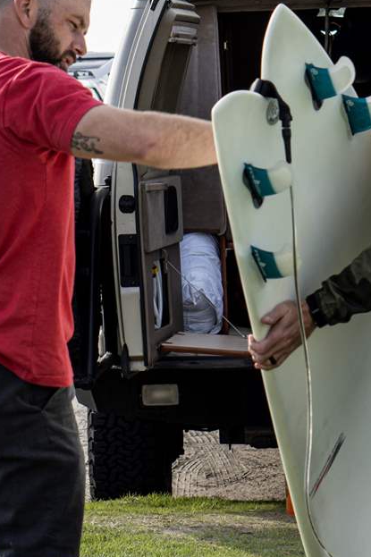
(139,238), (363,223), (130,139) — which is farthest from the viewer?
(139,238)

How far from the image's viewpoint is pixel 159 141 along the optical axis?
2.67m

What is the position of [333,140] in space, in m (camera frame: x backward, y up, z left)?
(-3.27, 0.34, -0.37)

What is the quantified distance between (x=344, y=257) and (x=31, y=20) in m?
0.96

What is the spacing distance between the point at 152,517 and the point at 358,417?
2665 millimetres

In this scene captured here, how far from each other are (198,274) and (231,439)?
99 centimetres

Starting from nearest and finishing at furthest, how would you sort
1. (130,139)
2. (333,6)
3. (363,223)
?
(130,139), (363,223), (333,6)

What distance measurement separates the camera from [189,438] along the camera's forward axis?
8.73 metres

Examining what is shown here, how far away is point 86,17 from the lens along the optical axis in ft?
9.92

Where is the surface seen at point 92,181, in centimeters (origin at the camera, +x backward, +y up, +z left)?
(-556, 41, 39)

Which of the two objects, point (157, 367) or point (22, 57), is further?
point (157, 367)

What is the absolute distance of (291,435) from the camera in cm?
309

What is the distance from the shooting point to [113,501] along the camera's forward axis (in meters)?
6.33

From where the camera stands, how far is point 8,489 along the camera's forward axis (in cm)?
286

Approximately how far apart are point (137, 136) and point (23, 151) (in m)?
0.28

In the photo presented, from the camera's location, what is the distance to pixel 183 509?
6.23m

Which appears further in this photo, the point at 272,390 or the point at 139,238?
the point at 139,238

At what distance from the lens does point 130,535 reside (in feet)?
18.1

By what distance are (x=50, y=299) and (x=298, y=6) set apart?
4161mm

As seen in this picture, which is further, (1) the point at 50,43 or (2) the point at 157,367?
(2) the point at 157,367

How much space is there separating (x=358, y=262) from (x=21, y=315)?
2.42 ft

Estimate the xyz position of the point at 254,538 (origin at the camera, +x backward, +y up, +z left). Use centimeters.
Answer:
(-560, -112, -30)

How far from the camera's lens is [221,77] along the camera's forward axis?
24.3ft
